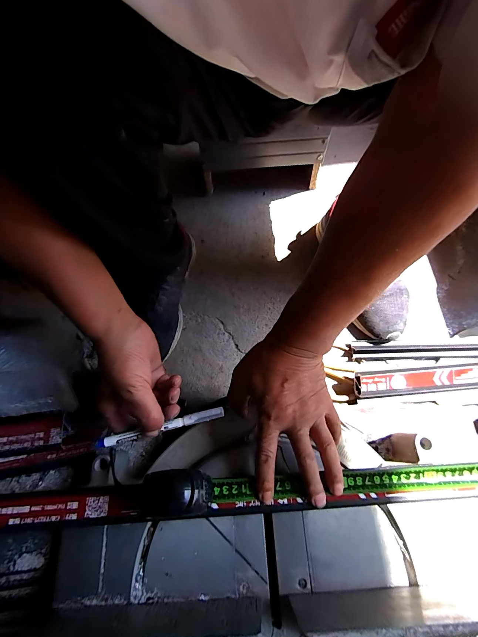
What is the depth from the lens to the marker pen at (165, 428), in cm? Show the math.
Opposite edges: (95, 445), (224, 411)
True size across the view ≈ 15.3 cm
Size in the image = √((224 − 95)² + (445 − 411)²) = 133 px
Focal length ≈ 290 px
Distance = focal length × true size ÷ size in the image = 290 × 15.3 ÷ 133 = 33.4 cm
